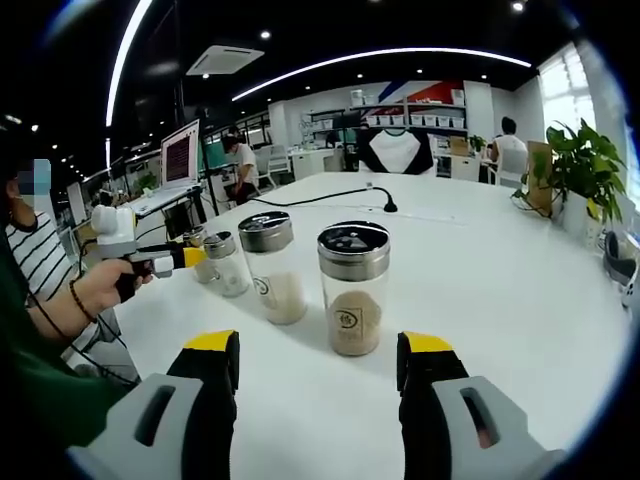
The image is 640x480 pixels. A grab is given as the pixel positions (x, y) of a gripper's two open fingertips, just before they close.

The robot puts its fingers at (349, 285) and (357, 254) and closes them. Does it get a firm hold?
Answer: No

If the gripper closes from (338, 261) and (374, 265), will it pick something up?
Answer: No

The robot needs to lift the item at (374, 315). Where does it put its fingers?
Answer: [[308, 270], [401, 267]]

